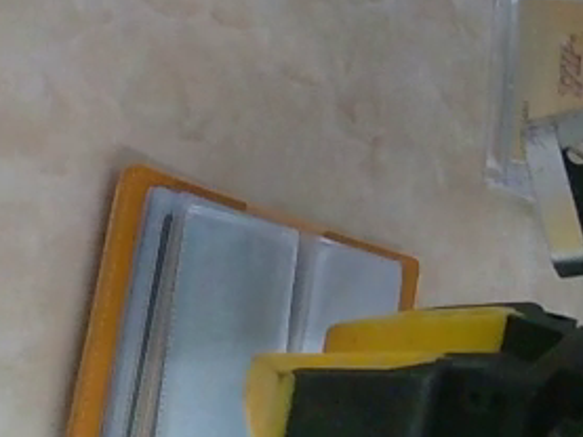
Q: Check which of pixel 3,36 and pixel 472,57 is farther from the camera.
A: pixel 472,57
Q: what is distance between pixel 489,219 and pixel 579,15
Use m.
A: roughly 0.113 m
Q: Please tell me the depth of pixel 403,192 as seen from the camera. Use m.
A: roughly 0.372 m
